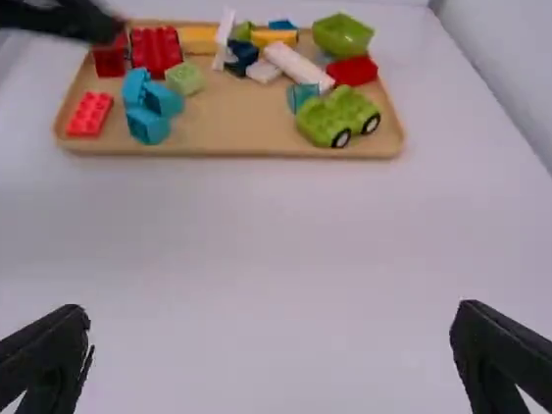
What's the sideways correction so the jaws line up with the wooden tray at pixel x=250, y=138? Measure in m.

Close to 0.023 metres left.

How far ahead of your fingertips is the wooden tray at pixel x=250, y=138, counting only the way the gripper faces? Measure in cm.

It's 33.2 centimetres.

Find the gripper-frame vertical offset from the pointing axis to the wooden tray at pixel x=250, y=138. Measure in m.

Move 0.068 metres down.

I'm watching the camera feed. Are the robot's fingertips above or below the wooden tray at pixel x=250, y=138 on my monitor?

The robot's fingertips appear below the wooden tray at pixel x=250, y=138 in the camera image.

